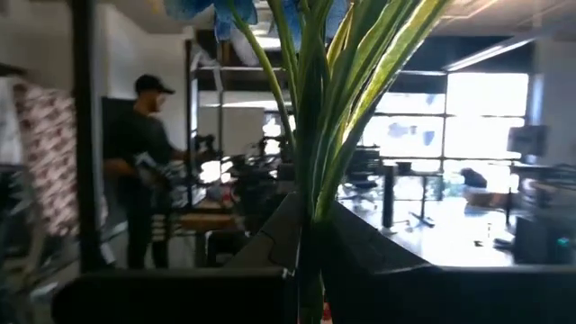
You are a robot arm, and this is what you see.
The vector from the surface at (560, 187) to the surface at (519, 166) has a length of 0.63 m.
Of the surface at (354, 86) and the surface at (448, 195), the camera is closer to the surface at (354, 86).
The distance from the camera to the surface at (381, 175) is 4.20 m.
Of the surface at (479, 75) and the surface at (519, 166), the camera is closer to the surface at (519, 166).
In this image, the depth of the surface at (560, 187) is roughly 2.90 m.
